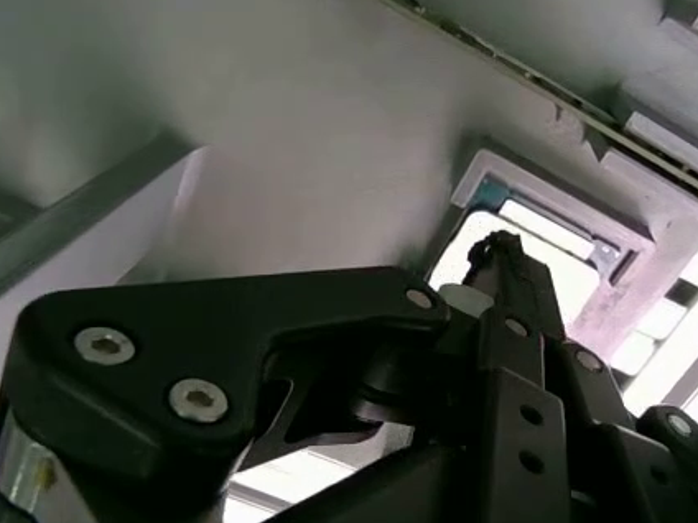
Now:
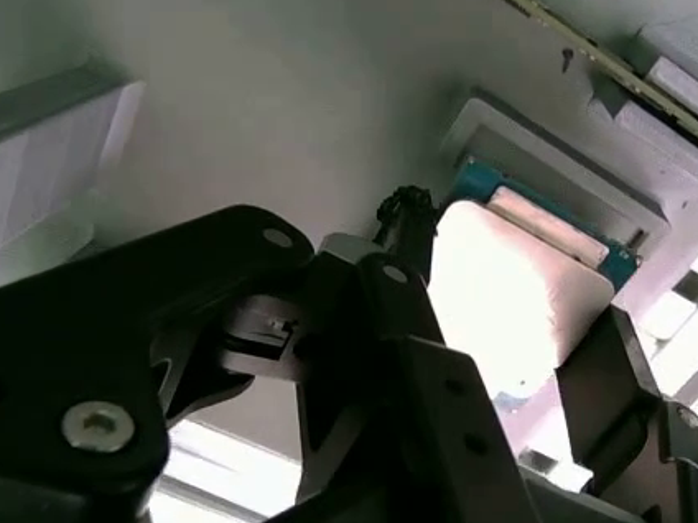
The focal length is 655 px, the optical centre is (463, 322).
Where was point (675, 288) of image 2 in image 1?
[667, 295]
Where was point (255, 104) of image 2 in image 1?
[300, 160]
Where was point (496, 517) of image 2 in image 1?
on the gripper
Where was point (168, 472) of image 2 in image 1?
[231, 476]
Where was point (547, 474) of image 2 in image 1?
hidden
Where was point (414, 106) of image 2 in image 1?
[433, 154]
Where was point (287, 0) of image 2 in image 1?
[324, 75]
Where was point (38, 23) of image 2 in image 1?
[120, 106]
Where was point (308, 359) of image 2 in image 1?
moved
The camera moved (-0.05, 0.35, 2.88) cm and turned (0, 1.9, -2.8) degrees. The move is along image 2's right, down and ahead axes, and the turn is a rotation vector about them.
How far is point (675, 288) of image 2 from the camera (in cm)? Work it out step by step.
Match in image 1: (667, 295)
Lens distortion: small
With the camera's turn undone = (667, 295) rotated by (0, -1.9, 2.8) degrees = (644, 305)
Shift in x = 644 - 675 = -31 px
Pixels from centre = 644 - 463 = 181 px
Depth = (focal length × move right - pixels from centre × move ahead) / shift = (655 × (-0.05) - 181 × 2.88) / (-31) = (-32.75 - 521.28) / (-31) = -554.03 / (-31) = 17.9 cm
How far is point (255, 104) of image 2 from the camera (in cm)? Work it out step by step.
Match in image 1: (300, 160)
Lens distortion: small
With the camera's turn undone = (300, 160) rotated by (0, -1.9, 2.8) degrees = (285, 150)
Shift in y = 150 - 104 = 46 px
Pixels from centre = 150 - 322 = -172 px
Depth = (focal length × move down - pixels from centre × move ahead) / shift = (655 × 0.35 - (-172) × 2.88) / 46 = (229.25 - (-495.36)) / 46 = 724.61 / 46 = 15.8 cm
